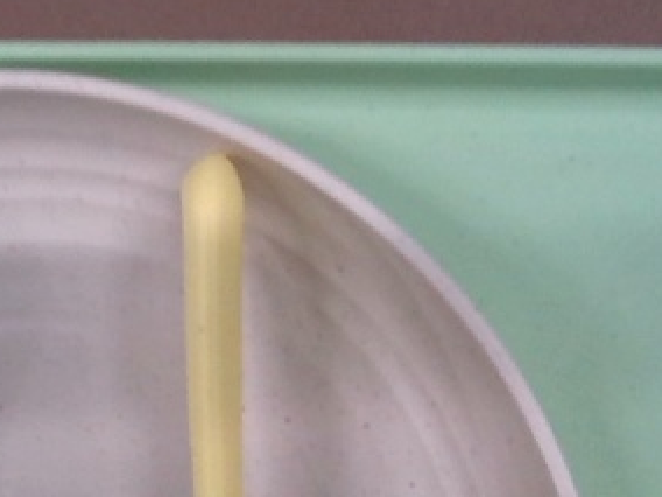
Query: how far away is the plate @ (434, 411) from the point @ (213, 390)
I need it in inches.
Result: 1.6
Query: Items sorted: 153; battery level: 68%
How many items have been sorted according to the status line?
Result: 153 items
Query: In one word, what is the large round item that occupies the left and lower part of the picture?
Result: Dish
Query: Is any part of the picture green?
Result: Yes, part of the picture is green.
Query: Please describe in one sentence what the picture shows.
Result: A pale yellow, elongated object with a rounded end rests in a round, whitish dish, which sits on a light green surface with a raised edge.
